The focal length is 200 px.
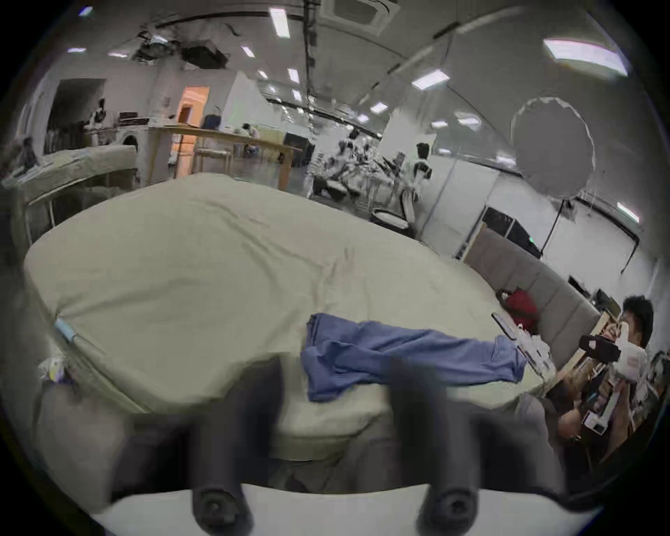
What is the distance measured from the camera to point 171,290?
0.832 ft

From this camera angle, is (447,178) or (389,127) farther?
(389,127)

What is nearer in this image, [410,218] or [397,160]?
[410,218]

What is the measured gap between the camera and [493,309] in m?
0.76

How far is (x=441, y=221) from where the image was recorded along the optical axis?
10.289ft

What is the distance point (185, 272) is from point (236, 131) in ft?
22.24

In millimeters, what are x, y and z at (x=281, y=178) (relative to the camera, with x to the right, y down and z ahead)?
(-523, -875, 1744)

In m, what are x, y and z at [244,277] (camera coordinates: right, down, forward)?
(-0.175, 0.017, 0.359)

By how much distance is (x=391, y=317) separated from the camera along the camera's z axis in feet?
1.39

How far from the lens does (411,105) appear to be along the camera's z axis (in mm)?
4401

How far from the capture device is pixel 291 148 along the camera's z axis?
155.7 centimetres

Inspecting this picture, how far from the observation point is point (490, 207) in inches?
143.25

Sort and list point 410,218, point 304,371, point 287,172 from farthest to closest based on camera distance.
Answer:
point 410,218, point 287,172, point 304,371

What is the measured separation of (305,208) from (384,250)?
0.44 meters

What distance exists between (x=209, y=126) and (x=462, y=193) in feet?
12.39

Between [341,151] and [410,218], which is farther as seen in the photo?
[341,151]

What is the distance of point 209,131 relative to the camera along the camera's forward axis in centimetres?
130.7

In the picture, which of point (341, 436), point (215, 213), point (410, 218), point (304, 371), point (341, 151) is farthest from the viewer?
point (341, 151)

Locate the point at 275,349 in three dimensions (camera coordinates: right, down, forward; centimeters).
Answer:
(-8.5, 11.4, 25.9)

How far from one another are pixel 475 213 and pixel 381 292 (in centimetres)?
296.8

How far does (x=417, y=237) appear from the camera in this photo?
3682mm

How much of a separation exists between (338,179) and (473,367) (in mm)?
4229

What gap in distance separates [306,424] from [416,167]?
2893mm
